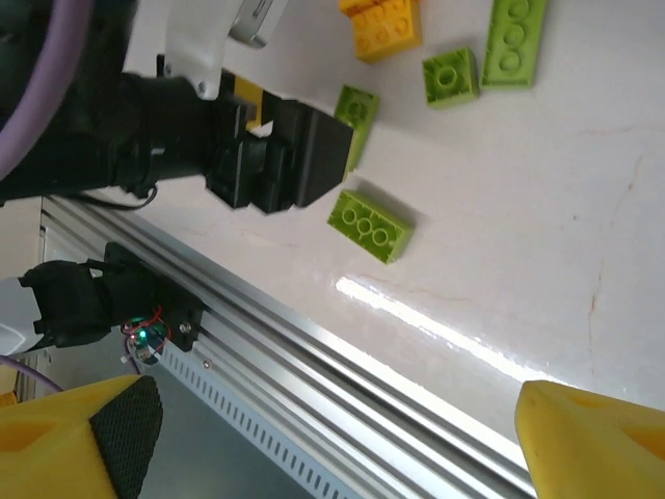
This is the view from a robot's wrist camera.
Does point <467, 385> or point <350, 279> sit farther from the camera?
Point <350, 279>

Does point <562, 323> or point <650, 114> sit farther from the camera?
Point <562, 323>

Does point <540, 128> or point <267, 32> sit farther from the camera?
Point <540, 128>

